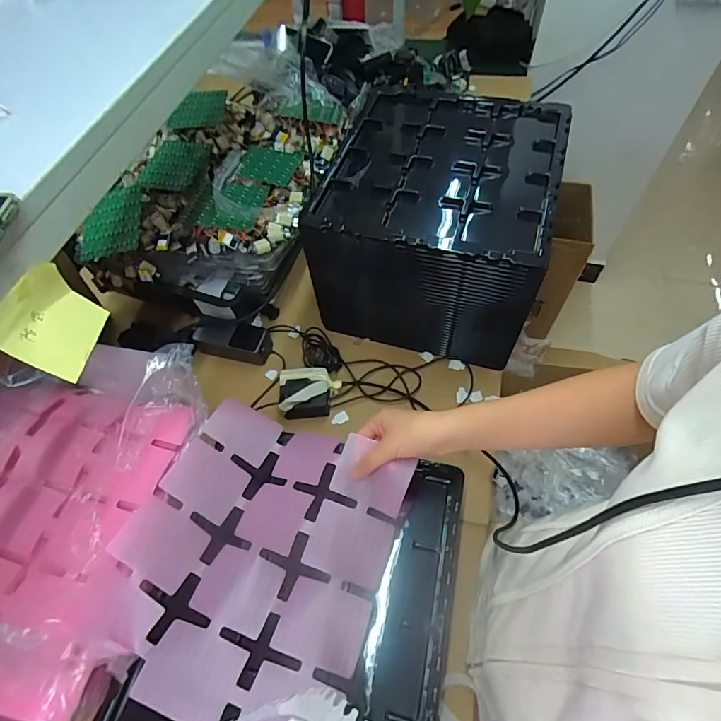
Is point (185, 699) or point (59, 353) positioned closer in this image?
point (59, 353)

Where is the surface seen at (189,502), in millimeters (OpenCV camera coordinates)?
(-201, 167, 505)

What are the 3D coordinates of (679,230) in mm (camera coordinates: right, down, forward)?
(1167, -474, 1566)

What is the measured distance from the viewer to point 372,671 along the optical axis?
1.476 feet

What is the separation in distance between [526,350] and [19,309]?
103.0 cm

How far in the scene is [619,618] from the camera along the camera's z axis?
0.778 ft

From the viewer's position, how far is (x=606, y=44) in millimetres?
1035

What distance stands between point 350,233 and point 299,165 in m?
0.279

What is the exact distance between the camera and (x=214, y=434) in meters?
0.546

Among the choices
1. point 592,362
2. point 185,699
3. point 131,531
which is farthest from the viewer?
point 592,362

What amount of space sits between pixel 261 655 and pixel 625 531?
37.1 cm

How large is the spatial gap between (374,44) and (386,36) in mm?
34

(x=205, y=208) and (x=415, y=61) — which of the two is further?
(x=415, y=61)

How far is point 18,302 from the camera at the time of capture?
315mm

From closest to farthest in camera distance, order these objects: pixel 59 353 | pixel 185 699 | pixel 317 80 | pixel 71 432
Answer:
pixel 59 353 → pixel 185 699 → pixel 71 432 → pixel 317 80

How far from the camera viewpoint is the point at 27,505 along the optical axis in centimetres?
50.7

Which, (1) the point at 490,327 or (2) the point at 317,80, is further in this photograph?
(2) the point at 317,80

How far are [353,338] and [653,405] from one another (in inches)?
19.80

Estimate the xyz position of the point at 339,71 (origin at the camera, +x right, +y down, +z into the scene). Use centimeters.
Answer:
(-5.2, -71.6, 106.1)

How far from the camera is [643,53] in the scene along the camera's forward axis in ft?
3.265

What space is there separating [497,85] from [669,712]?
138.2 centimetres

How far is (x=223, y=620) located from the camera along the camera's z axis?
447 millimetres

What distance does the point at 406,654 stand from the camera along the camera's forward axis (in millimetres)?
458
